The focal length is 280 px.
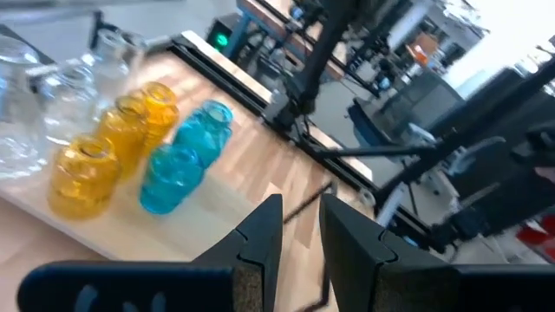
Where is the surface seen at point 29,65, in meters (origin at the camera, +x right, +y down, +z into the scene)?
(-0.231, -0.086, 0.258)

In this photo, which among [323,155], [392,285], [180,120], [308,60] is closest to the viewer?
[392,285]

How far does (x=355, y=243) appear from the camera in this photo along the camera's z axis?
0.223ft

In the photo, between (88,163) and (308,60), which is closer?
(88,163)

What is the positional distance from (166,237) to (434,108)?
2.69m

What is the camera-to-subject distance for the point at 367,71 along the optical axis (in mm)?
2084

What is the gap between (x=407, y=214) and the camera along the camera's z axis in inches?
35.47

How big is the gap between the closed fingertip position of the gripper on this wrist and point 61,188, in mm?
289

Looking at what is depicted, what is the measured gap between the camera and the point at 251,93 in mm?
821

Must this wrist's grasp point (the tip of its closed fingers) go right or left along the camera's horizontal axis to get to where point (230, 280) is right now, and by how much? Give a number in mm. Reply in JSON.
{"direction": "left", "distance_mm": 16}

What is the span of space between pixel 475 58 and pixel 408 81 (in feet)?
7.34

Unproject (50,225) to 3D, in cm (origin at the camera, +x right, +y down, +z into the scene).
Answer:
(-27.8, 8.2, 33.8)

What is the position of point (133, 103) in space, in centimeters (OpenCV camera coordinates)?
(-17.1, -6.5, 32.9)

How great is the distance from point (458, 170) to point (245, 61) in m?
3.10

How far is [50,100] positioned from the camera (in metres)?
0.32

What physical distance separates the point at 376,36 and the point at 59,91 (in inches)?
105.22

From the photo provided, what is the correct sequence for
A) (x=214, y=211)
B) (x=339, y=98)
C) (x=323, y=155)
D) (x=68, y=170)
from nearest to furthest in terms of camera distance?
(x=68, y=170)
(x=214, y=211)
(x=323, y=155)
(x=339, y=98)

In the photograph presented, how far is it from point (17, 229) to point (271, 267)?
397 mm

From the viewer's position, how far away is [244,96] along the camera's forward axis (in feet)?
2.61

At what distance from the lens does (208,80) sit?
30.18 inches

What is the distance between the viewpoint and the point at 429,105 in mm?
2538

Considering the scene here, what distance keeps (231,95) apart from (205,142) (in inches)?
17.00

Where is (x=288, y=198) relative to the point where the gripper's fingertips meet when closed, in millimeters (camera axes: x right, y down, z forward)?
(10, 72, 524)

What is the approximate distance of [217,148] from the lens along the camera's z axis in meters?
0.39

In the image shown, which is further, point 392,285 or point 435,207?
point 435,207

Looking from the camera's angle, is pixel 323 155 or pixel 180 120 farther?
pixel 323 155

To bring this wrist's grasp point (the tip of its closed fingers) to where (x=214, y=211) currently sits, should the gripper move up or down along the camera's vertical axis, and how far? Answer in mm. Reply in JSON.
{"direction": "down", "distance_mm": 63}
